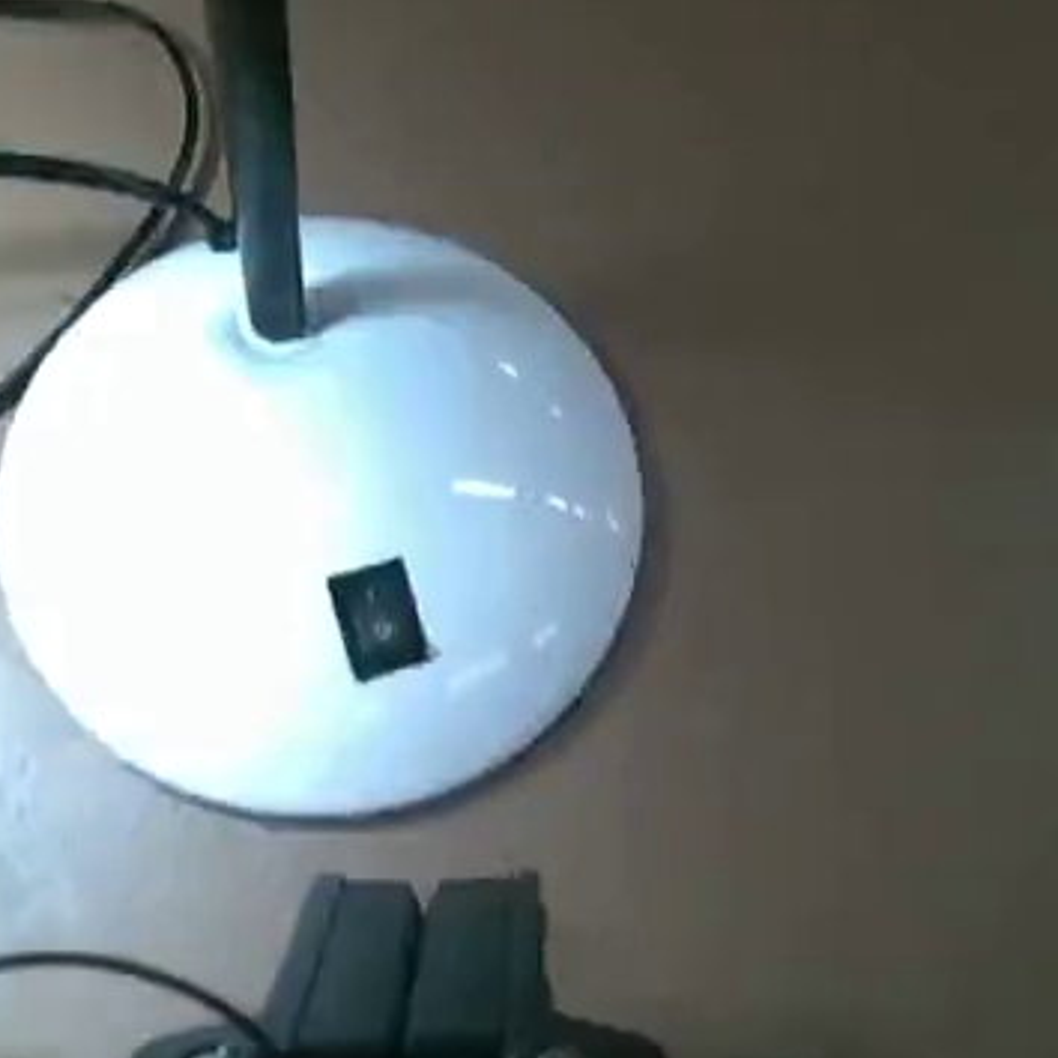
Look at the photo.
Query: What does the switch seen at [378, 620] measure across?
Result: 0.6 in.
